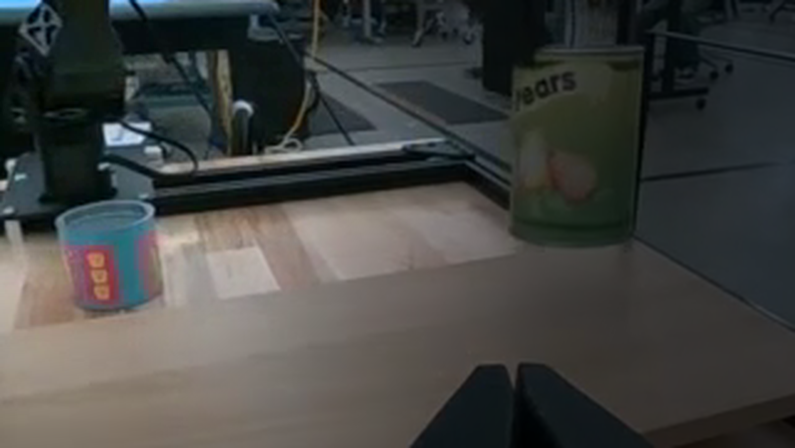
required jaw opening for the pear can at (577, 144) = 6.9 centimeters.
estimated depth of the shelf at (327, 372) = 36.9 centimeters.
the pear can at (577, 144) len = 10.5 centimeters.
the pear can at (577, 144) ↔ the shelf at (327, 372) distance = 17.7 centimeters.
